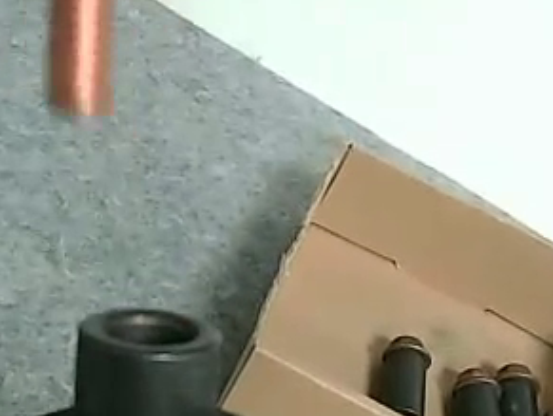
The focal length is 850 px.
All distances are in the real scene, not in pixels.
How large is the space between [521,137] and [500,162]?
0.75 inches

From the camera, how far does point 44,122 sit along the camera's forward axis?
0.43 metres

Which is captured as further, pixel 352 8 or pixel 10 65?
pixel 352 8

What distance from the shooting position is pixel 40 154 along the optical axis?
1.340ft

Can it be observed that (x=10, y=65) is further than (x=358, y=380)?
Yes

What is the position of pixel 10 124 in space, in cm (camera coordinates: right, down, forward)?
(-13.1, -4.2, 41.7)

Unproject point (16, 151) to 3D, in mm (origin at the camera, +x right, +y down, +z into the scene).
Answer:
(-124, -28, 403)

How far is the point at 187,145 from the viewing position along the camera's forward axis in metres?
0.46

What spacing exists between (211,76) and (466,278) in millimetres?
194

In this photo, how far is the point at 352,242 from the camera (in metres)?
0.44

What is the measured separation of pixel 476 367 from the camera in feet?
1.34

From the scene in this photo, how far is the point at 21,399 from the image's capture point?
303 millimetres

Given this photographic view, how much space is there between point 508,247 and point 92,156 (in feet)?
0.67

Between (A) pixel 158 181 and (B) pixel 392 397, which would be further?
(A) pixel 158 181

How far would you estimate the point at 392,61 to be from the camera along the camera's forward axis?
0.52 meters

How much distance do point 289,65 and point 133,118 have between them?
13.0 cm

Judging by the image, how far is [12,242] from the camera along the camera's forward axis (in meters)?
0.36

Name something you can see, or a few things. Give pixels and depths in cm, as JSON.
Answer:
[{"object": "sleeve", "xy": [141, 392], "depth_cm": 10.5}]
